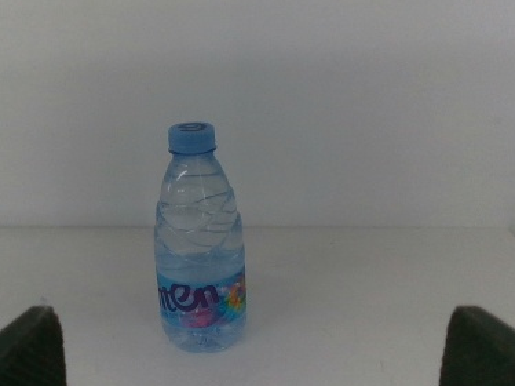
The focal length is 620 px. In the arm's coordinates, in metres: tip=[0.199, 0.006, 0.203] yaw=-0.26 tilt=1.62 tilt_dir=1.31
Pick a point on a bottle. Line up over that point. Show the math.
Bottle: pixel (197, 230)
Spot straight below the gripper: below the image
Gap right in the image ≈ -0.027 m
Gap up in the image ≈ 0.293 m
Image right, in the arm's axes = (cos(yaw), sin(yaw)) = (cos(-0.26), sin(-0.26)) = (0.966, -0.257)
Image up, in the arm's axes = (-sin(yaw), cos(yaw)) = (0.257, 0.966)
Move = gap right · image right + gap up · image up = -0.027 · (0.966, -0.257) + 0.293 · (0.257, 0.966) = (0.049, 0.290) m
Target = tip + move = (0.199, 0.006) + (0.049, 0.290) = (0.248, 0.296) m
Distance to move = √(0.049² + 0.290²) = 0.294 m
Already lined up (within 0.02 m)? 0.294 ≥ 0.02, so no
